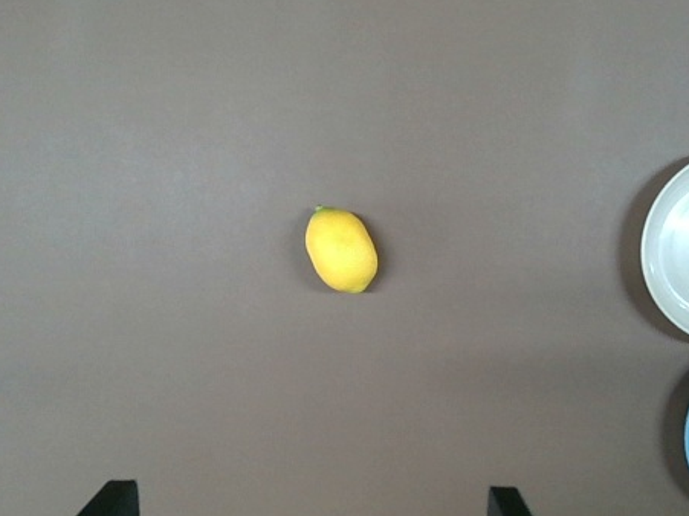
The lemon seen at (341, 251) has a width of 2.5in.
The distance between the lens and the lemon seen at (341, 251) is 21.9in.
